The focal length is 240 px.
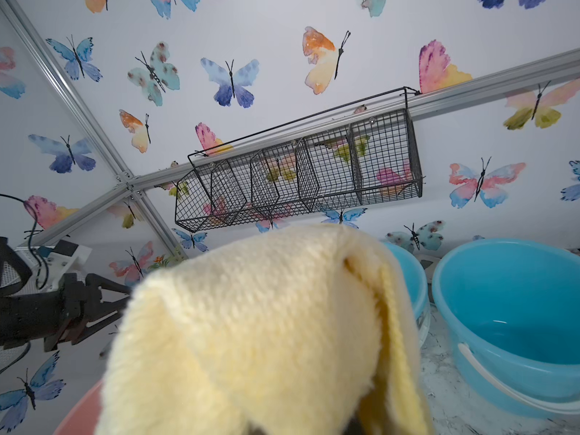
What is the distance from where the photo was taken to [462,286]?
16.56 inches

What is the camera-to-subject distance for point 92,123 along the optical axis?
72.6 cm

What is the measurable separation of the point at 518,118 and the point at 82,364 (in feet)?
3.778

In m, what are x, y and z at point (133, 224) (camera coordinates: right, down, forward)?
(-0.503, 0.020, 0.821)

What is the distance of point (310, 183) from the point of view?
0.622m

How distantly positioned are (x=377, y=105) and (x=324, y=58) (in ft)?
0.464

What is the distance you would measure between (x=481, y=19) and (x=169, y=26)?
0.613 m

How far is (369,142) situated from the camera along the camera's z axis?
0.548 meters

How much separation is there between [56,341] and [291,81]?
565mm

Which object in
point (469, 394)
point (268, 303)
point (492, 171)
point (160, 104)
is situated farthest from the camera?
point (160, 104)

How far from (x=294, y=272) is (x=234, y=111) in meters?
0.619

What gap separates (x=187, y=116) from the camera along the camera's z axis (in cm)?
64.6

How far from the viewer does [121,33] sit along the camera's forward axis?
1.918 ft

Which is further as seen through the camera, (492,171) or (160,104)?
(160,104)

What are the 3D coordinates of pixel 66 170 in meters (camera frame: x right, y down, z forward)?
(-0.599, -0.118, 0.691)

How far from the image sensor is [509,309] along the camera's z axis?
0.421 meters

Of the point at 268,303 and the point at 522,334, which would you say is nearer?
the point at 268,303

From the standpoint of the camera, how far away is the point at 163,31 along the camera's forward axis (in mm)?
556

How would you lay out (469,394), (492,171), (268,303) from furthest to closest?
(492,171) > (469,394) > (268,303)

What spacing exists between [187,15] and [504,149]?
71.5 cm

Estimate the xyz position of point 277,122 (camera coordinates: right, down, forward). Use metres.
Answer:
(-0.027, -0.213, 0.587)

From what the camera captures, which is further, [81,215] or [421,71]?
[81,215]

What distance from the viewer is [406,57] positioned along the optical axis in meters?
0.449
